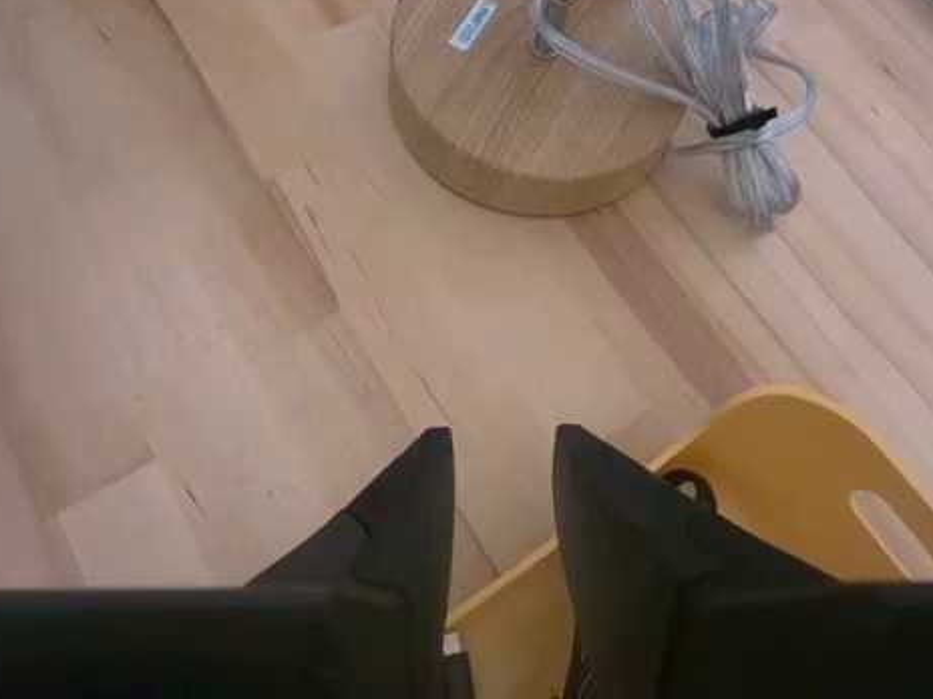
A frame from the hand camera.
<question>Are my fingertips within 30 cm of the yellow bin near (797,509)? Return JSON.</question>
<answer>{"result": true}</answer>
